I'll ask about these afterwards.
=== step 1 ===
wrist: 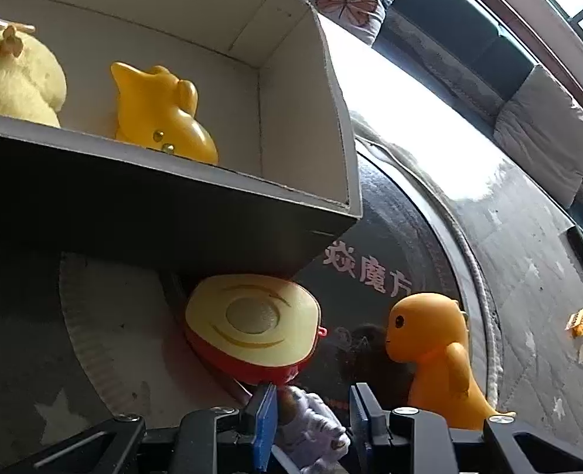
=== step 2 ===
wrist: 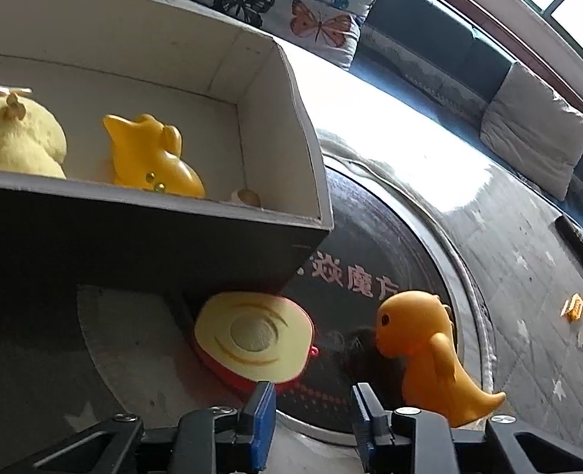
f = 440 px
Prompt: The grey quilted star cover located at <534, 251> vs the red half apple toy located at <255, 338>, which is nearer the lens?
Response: red half apple toy

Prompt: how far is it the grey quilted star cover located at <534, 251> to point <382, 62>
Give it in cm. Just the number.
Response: 143.7

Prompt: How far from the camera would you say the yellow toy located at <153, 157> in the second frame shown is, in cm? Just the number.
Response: 21.7

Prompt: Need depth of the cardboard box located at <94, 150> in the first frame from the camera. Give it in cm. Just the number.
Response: 12.0

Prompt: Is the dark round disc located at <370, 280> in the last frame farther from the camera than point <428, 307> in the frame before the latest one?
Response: yes

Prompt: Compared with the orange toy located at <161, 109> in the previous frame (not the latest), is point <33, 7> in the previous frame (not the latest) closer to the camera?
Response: no

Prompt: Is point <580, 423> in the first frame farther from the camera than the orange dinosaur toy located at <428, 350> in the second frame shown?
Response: yes

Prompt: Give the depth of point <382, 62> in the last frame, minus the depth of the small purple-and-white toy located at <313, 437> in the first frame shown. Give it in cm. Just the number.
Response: 157.2

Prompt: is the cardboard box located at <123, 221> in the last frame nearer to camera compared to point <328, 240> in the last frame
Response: yes

